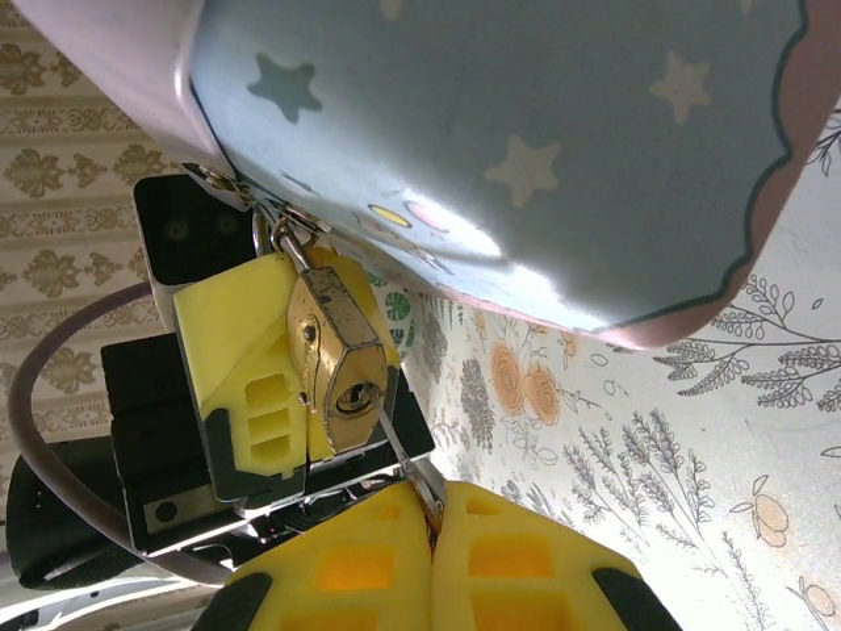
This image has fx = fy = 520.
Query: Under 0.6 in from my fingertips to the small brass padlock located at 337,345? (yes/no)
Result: No
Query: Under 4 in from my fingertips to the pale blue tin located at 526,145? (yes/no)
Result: Yes
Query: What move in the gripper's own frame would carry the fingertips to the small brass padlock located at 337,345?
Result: Left by 0.7 in; up by 1.1 in; forward by 0.5 in
